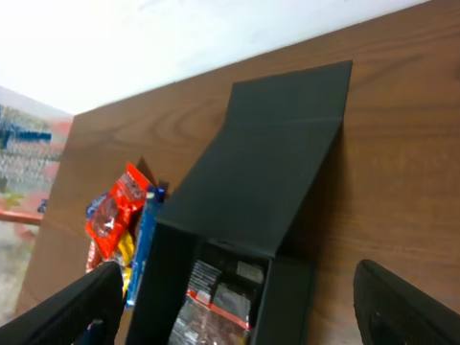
Which is farther out, the box at (233, 205) or the red snack packet at (123, 202)? The red snack packet.
The length of the red snack packet at (123, 202) is what? About 0.158m.
